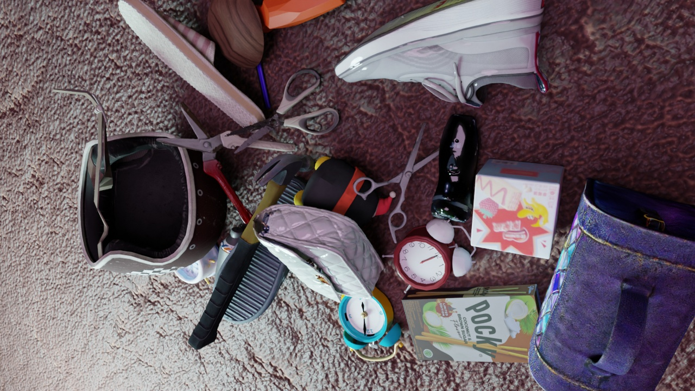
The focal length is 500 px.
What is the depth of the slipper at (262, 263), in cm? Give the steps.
Edge pixels: (303, 180), (234, 324)
Physical span across the line of sight ≈ 25.9 cm
Apparent span = √((303 − 234)² + (324 − 180)²) = 160 px
Depth = focal length × physical span ÷ apparent span = 500 × 25.9 ÷ 160 = 80.9 cm
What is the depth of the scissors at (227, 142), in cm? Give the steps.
Edge pixels: (157, 139), (294, 149)
Physical span across the line of sight ≈ 20.2 cm
Apparent span = √((294 − 157)² + (149 − 139)²) = 137 px
Depth = focal length × physical span ÷ apparent span = 500 × 20.2 ÷ 137 = 73.7 cm
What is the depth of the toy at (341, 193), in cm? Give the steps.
Edge pixels: (308, 178), (390, 205)
Physical span across the line of sight ≈ 12.1 cm
Apparent span = √((390 − 308)² + (205 − 178)²) = 86 px
Depth = focal length × physical span ÷ apparent span = 500 × 12.1 ÷ 86 = 70.3 cm
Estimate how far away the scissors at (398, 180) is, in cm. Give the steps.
Edge pixels: (353, 185), (425, 123)
Physical span across the line of sight ≈ 12.8 cm
Apparent span = √((425 − 353)² + (185 − 123)²) = 95 px
Depth = focal length × physical span ÷ apparent span = 500 × 12.8 ÷ 95 = 67.4 cm
